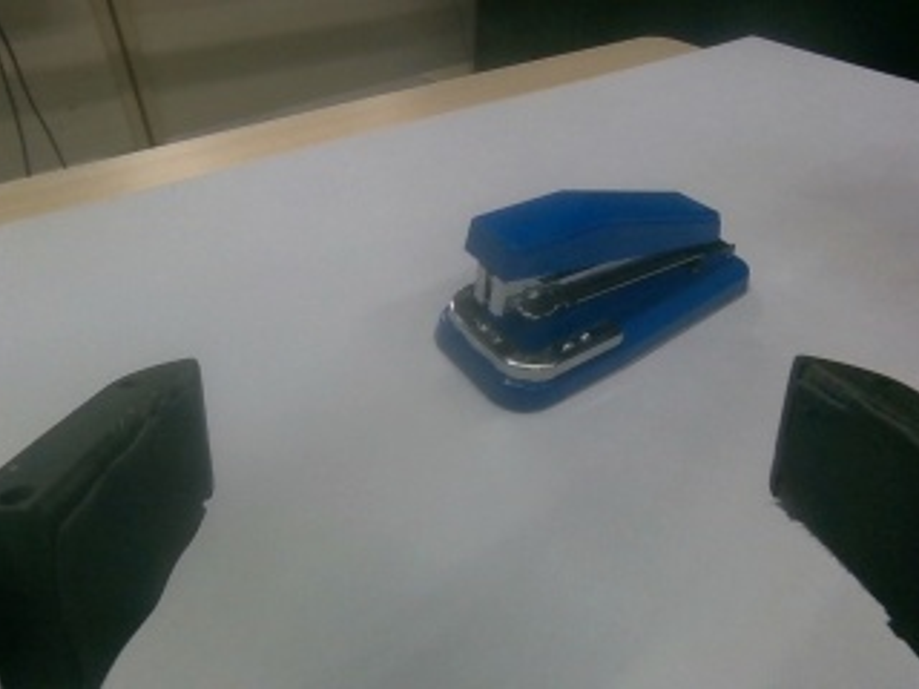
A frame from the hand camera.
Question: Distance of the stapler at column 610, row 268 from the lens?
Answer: The stapler at column 610, row 268 sits about 23.3 cm away.

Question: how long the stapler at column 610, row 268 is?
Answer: Maybe 11.6 cm.

